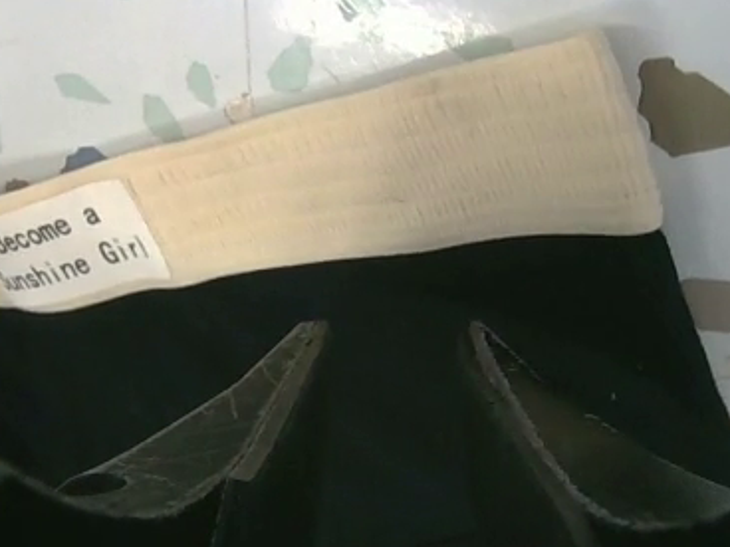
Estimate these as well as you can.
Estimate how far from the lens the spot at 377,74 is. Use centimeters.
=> 15.0 centimeters
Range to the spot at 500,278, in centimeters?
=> 15.8 centimeters
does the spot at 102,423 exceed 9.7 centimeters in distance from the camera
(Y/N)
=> Y
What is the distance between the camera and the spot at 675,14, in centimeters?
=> 12.1 centimeters
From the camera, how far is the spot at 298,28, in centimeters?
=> 15.2 centimeters
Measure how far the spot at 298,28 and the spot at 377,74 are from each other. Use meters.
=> 0.018 meters
